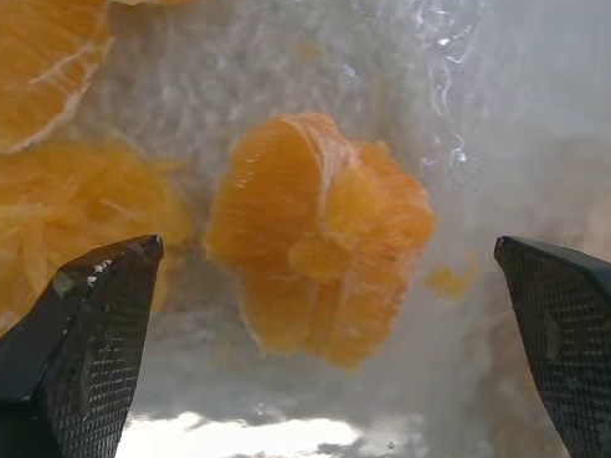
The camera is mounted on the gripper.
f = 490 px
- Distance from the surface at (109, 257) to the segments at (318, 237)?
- roughly 0.039 meters
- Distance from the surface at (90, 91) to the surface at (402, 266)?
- roughly 0.080 meters
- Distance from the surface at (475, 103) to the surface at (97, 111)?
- roughly 0.104 meters
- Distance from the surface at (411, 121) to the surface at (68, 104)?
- roughly 0.088 meters
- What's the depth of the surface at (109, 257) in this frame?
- 0.079 meters, roughly.
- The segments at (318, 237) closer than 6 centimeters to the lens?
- No.
